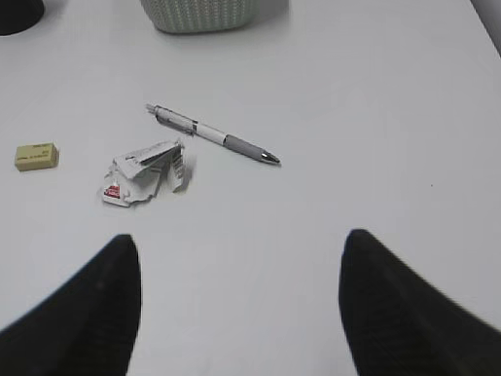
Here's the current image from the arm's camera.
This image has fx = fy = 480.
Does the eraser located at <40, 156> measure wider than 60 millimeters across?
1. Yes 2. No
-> 2
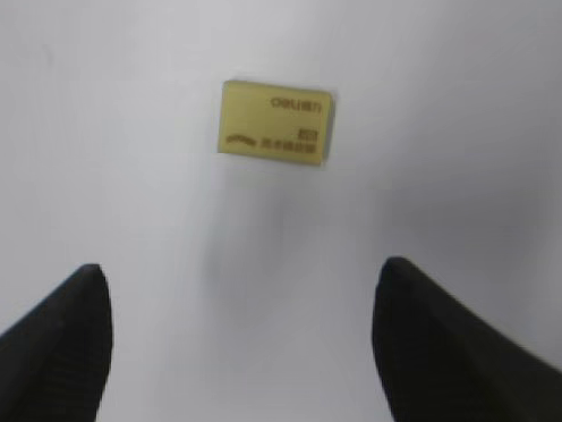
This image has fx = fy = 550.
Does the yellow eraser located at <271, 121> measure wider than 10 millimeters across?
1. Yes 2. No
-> 1
